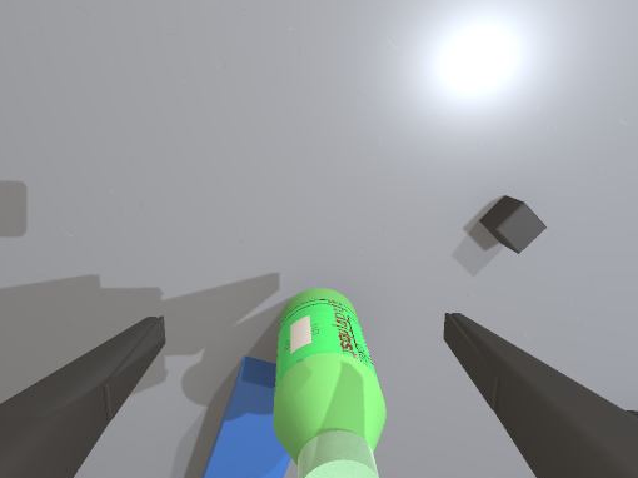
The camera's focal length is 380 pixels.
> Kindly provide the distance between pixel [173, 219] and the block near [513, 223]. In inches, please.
8 inches
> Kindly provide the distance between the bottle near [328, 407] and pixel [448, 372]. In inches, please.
6 inches
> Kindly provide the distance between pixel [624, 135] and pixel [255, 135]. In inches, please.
9 inches
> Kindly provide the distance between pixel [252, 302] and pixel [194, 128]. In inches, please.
4 inches
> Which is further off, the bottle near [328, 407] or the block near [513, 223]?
the block
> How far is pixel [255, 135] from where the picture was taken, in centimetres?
22 centimetres
